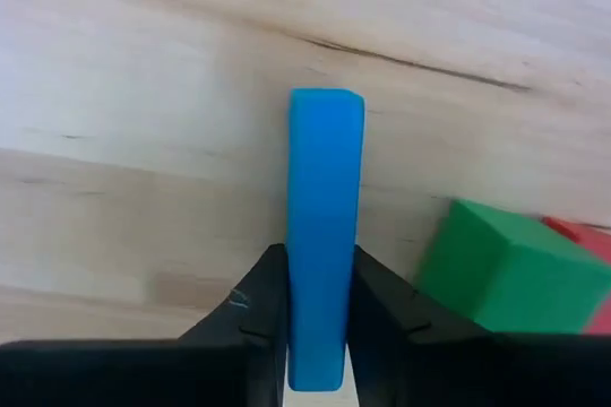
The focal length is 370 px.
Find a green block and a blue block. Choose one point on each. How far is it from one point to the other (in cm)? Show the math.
Green block: pixel (506, 271), depth ≈ 8.1 cm
Blue block: pixel (327, 109), depth ≈ 7.2 cm
Gap in the image plane ≈ 5.3 cm
Depth gap = 8.1 - 7.2 = 0.9 cm
Straight-line distance = sqrt(gap in the image plane^2 + depth gap^2) = sqrt(5.3^2 + 0.9^2) = 5.4 cm
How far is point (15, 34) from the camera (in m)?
0.093
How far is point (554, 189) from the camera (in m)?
0.104
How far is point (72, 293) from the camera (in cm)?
12.3
